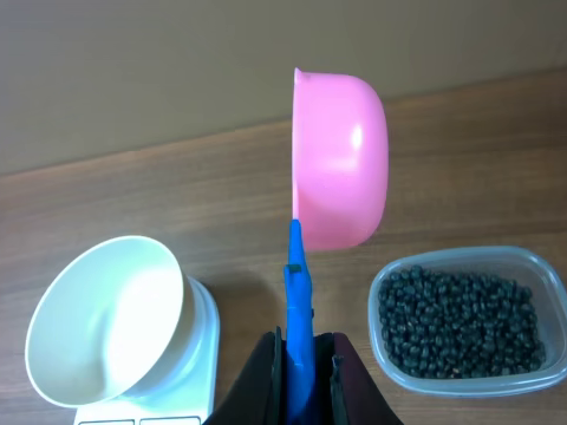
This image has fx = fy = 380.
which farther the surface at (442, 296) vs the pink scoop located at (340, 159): The surface at (442, 296)
